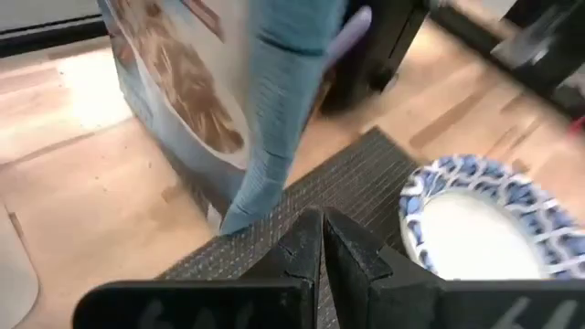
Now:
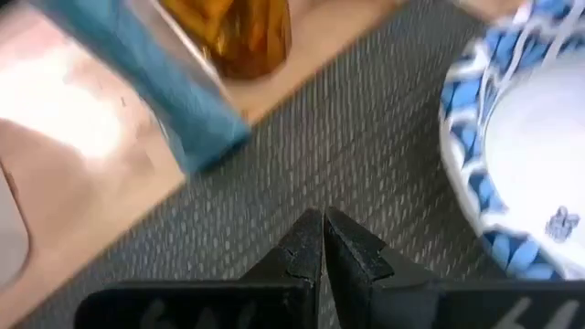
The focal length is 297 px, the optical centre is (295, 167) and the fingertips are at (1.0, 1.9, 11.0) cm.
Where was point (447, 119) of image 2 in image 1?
[405, 217]
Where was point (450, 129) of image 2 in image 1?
[407, 223]
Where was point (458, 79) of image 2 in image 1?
[409, 195]
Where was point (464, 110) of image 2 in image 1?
[414, 214]
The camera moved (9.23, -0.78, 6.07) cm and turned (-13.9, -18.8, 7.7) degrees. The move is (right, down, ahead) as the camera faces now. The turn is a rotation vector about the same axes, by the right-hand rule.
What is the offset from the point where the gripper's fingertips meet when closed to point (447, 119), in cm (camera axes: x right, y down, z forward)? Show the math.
In image 1: (405, 217)
Lens distortion: small
With the camera's turn undone = (405, 217) rotated by (13.9, 18.8, -7.7) degrees = (538, 121)
Shift in x = 538 - 447 = 91 px
Pixels from centre = 538 - 295 = 243 px
Depth = (focal length * move right - pixels from centre * move ahead) / shift = (297 * 9.23 - 243 * 6.07) / 91 = (2741.31 - 1475.01) / 91 = 1266.3 / 91 = 13.9 cm
Right of the camera = (x - centre x) * depth / focal length = (447 - 295) * 13.9 / 297 = 7.1 cm
Down from the camera = (y - centre y) * depth / focal length = (119 - 167) * 13.9 / 297 = -2.2 cm
Offset = (right, down, depth) - fingertips = (7.1, -2.2, 13.9) - (1.0, 1.9, 11.0) = (6.1, -4.1, 2.9) cm
Between the fingers? no
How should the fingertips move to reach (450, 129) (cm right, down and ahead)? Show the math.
In image 1: (407, 223)
Lens distortion: small
With the camera's turn undone = (407, 223) rotated by (13.9, 18.8, -7.7) degrees = (540, 128)
Shift in x = 540 - 450 = 90 px
Pixels from centre = 540 - 295 = 245 px
Depth = (focal length * move right - pixels from centre * move ahead) / shift = (297 * 9.23 - 245 * 6.07) / 90 = (2741.31 - 1487.15) / 90 = 1254.16 / 90 = 13.9 cm
Right of the camera = (x - centre x) * depth / focal length = (450 - 295) * 13.9 / 297 = 7.3 cm
Down from the camera = (y - centre y) * depth / focal length = (129 - 167) * 13.9 / 297 = -1.8 cm
Offset = (right, down, depth) - fingertips = (7.3, -1.8, 13.9) - (1.0, 1.9, 11.0) = (6.3, -3.7, 2.9) cm
Between the fingers? no
